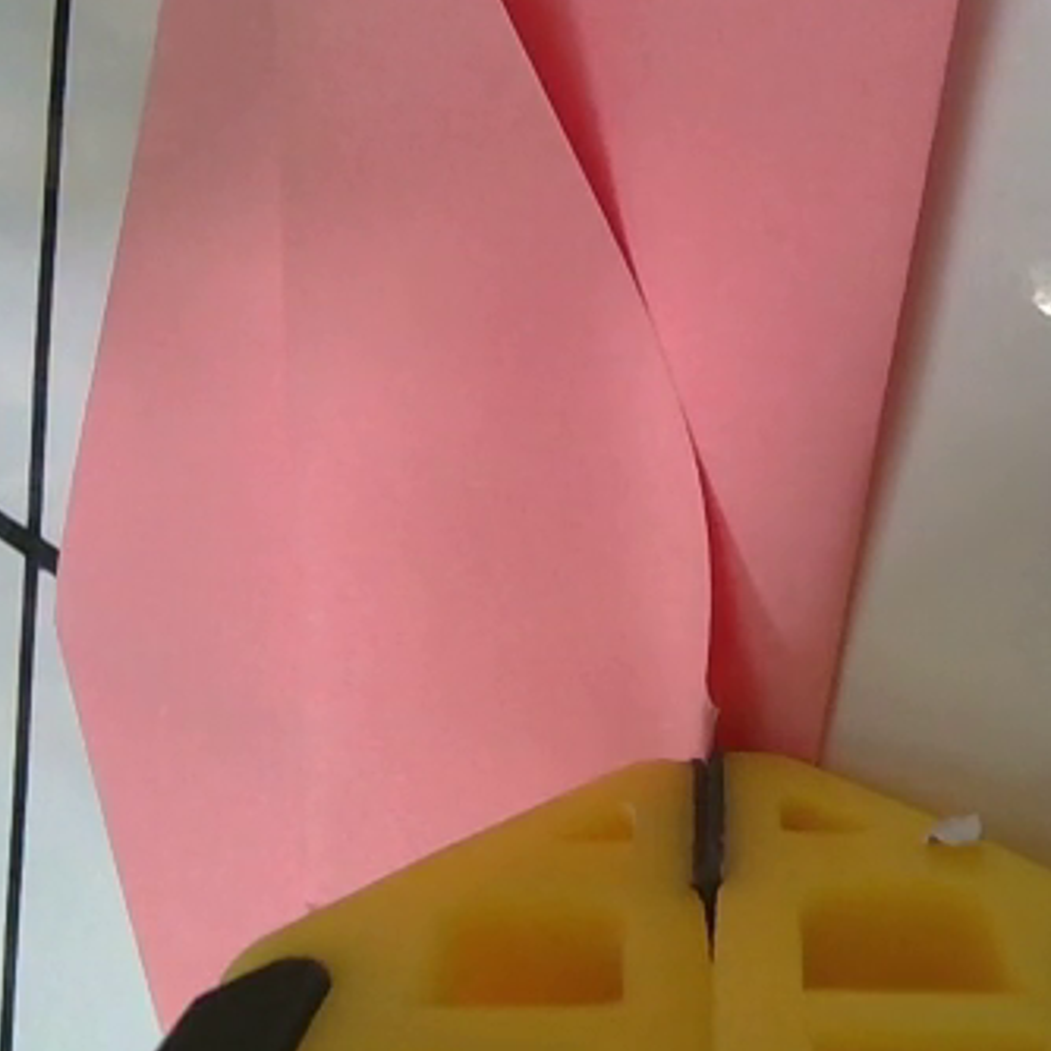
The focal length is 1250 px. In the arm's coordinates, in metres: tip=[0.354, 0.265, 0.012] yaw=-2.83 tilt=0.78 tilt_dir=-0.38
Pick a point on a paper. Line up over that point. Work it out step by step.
Paper: pixel (451, 316)
Going straight down, the gripper lands at: (734, 816)
Error right in the image ~ -0.020 m
Error up in the image ~ 0.039 m
Image right, in the arm's axes = (cos(yaw), sin(yaw)) = (cos(-2.83), sin(-2.83)) = (-0.952, -0.307)
Image up, in the arm's axes = (-sin(yaw), cos(yaw)) = (0.307, -0.952)
Move = error right * image right + error up * image up = -0.020 * (-0.952, -0.307) + 0.039 * (0.307, -0.952) = (0.031, -0.031) m
Goal = tip + move = (0.354, 0.265) + (0.031, -0.031) = (0.385, 0.234) m
Length of the move = sqrt(0.031**2 + (-0.031)**2) = 0.044 m
Lined up before moving (within 0.02 m)? 0.044 >= 0.02, so no
